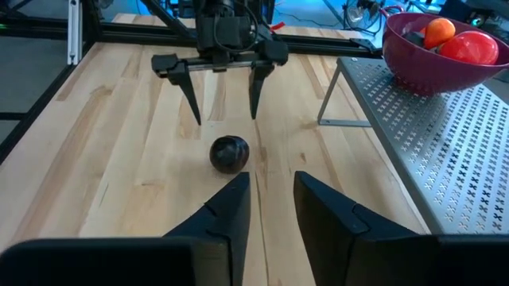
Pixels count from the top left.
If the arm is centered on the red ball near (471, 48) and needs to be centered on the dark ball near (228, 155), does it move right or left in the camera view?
left
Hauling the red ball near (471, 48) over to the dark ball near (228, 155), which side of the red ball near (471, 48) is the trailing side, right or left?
right
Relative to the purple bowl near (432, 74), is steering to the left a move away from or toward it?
away from
